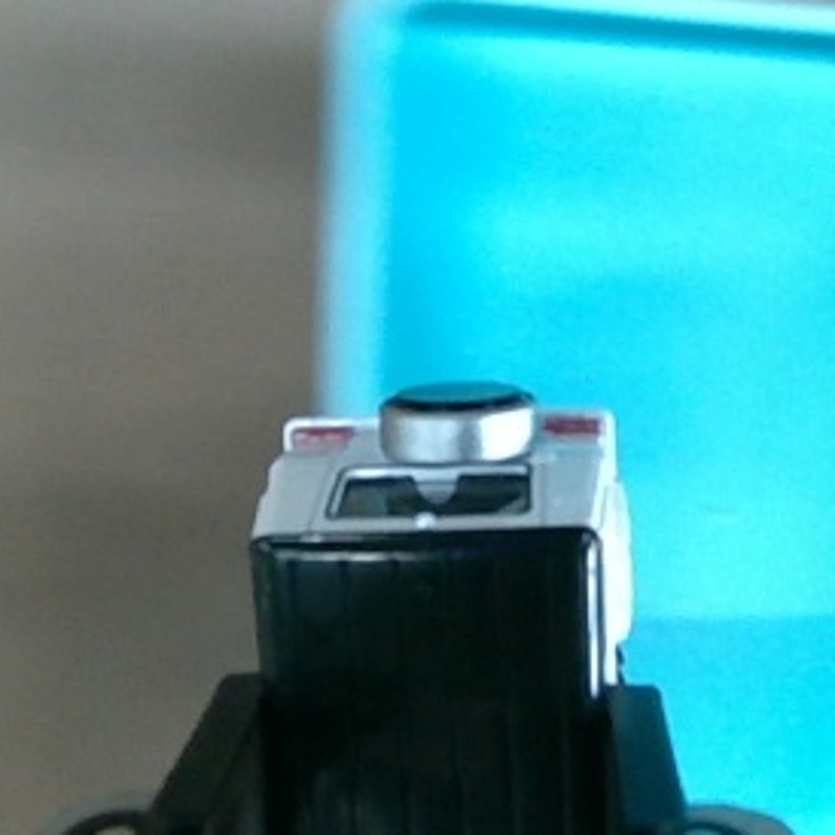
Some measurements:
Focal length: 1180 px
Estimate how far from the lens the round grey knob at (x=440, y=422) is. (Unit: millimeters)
About 163 millimeters from the camera.

